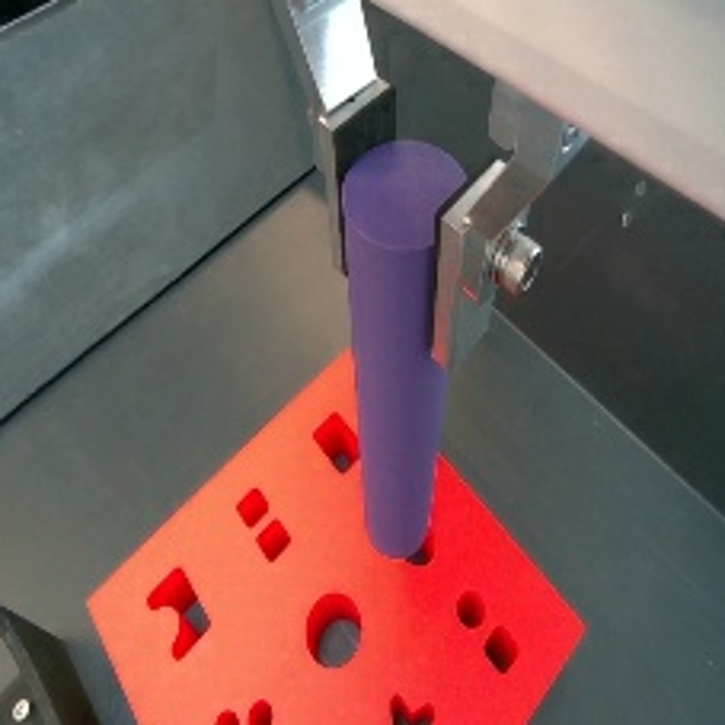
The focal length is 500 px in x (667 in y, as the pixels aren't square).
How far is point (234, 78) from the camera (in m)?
0.516
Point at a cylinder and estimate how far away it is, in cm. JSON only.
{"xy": [391, 368], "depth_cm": 14.2}
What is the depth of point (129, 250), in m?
0.481
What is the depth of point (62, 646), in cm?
35.4
